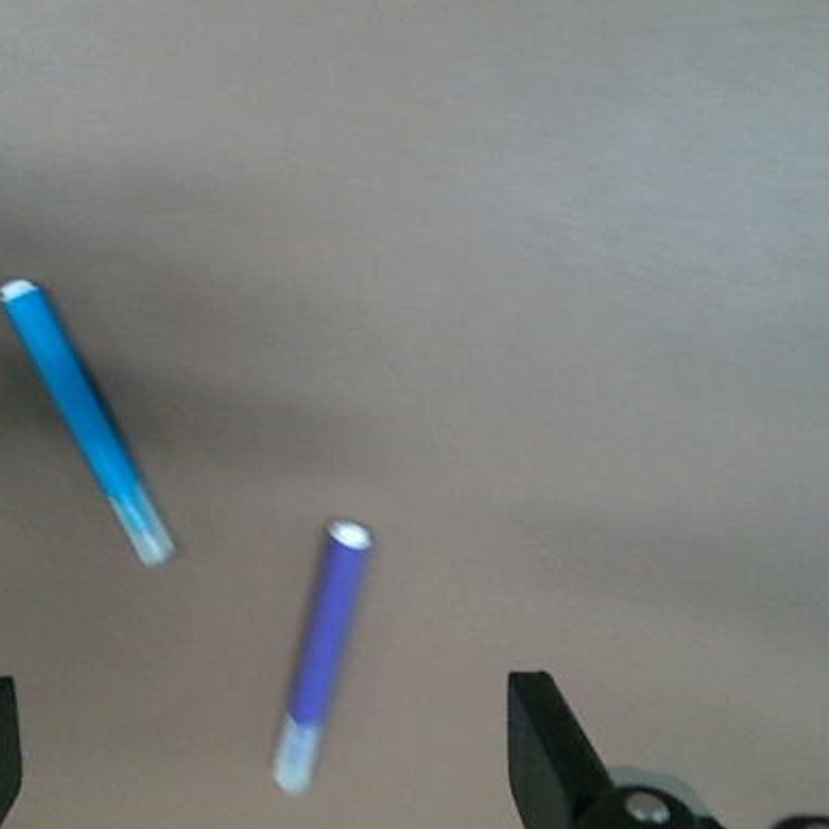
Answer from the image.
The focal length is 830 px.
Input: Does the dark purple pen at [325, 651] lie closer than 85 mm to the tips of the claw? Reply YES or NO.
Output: NO
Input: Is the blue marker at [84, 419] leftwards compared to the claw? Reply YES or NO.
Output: YES
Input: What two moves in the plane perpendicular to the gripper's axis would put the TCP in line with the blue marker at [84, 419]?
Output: left by 8.5 cm, up by 2.4 cm
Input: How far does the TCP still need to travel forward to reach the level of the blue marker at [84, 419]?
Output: 18.7 cm
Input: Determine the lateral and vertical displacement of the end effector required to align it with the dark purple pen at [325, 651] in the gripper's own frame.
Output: right by 1.6 cm, down by 8.0 cm
